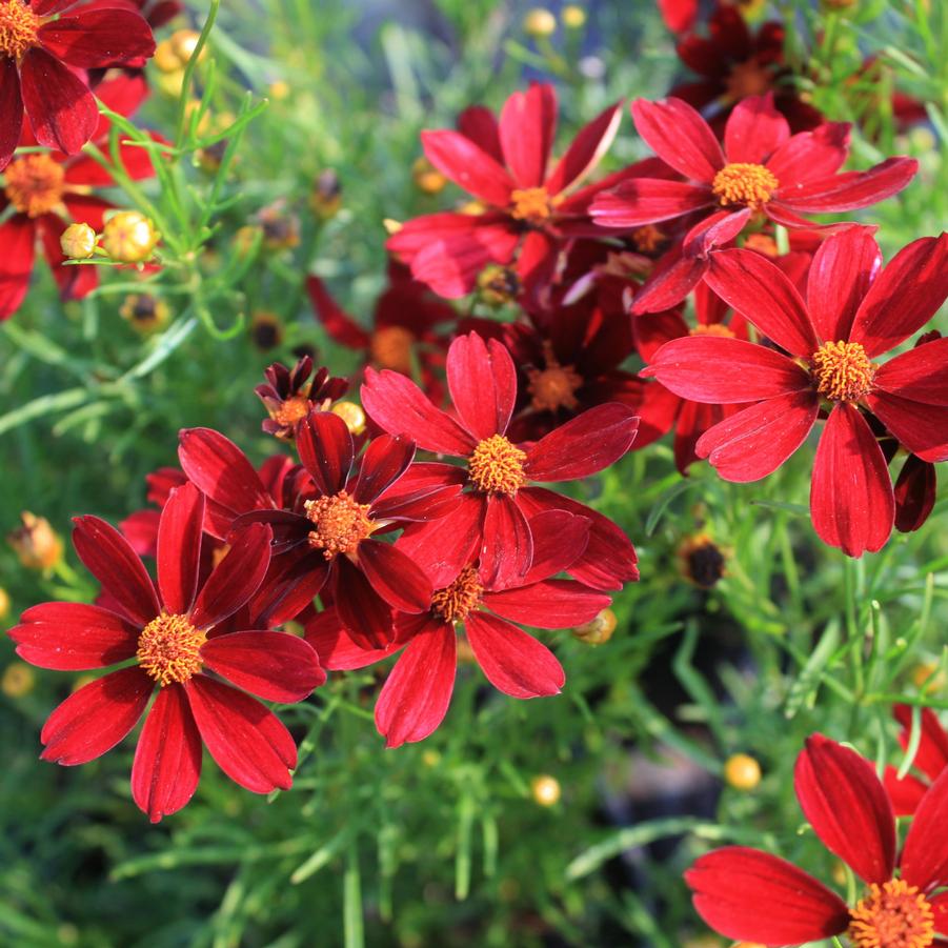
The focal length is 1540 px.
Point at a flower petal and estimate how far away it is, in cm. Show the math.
Pixel: (166, 757)
Edges: (158, 822), (176, 685)
Span in the image = √((176 − 158)² + (822 − 685)²) = 138 px
True span ≈ 1.8 cm
Depth = focal length × true span ÷ span in the image = 1540 × 1.8 ÷ 138 = 20.1 cm
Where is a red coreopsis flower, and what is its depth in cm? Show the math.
Pixel: (170, 661)
Edges: (98, 519), (253, 790)
Span in the image = √((253 − 98)² + (790 − 519)²) = 312 px
True span ≈ 4.0 cm
Depth = focal length × true span ÷ span in the image = 1540 × 4.0 ÷ 312 = 19.7 cm
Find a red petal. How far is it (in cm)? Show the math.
Pixel: (763, 899)
Edges: (685, 873), (847, 924)
Span in the image = √((847 − 685)² + (924 − 873)²) = 170 px
True span ≈ 2.2 cm
Depth = focal length × true span ÷ span in the image = 1540 × 2.2 ÷ 170 = 19.9 cm
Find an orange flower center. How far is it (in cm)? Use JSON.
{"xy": [170, 649], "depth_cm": 19.9}
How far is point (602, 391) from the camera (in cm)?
22.7
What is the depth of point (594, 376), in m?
0.232
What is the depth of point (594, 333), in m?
0.233
